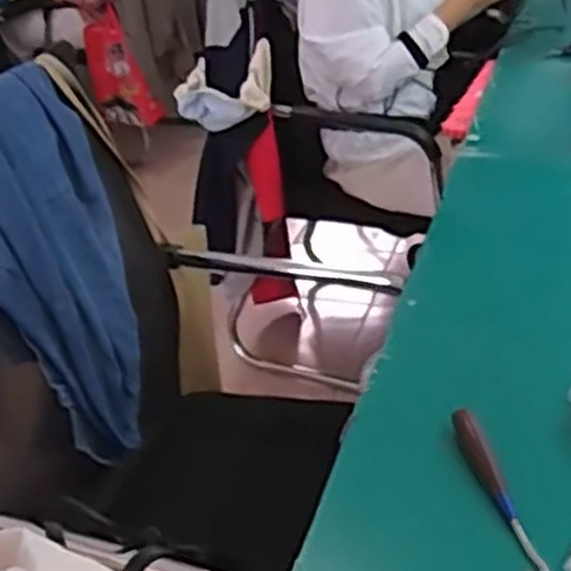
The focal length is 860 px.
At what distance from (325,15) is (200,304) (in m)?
0.780

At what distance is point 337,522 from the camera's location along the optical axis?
55.2 centimetres

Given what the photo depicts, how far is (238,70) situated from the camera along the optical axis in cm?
171.9

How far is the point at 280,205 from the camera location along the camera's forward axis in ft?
6.272

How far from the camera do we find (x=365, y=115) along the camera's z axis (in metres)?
1.763

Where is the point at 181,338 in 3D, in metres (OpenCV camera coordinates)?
(-0.147, 0.074, 1.213)

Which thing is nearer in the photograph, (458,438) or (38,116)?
(458,438)

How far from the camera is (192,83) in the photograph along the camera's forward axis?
179.5cm

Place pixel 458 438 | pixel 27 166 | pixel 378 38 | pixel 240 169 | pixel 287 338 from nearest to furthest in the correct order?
pixel 458 438, pixel 27 166, pixel 378 38, pixel 240 169, pixel 287 338

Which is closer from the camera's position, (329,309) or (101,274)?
(101,274)

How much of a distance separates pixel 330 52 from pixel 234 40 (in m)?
0.207

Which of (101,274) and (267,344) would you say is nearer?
(101,274)

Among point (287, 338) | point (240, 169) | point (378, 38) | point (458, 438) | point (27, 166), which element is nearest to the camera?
point (458, 438)

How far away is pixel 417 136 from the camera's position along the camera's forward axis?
1.730 metres

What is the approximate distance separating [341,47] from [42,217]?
919mm

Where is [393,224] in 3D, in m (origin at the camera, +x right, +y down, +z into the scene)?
(0.226, -0.132, 1.833)

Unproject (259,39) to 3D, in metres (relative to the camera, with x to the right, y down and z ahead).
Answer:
(-0.053, -0.510, 1.738)

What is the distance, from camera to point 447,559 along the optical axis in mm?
524

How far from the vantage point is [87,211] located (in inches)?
38.53

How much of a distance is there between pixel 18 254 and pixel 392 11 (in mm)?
1068

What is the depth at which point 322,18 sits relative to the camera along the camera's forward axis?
5.608 ft

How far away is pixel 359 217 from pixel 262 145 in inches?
10.77

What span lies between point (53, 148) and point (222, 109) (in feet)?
2.667
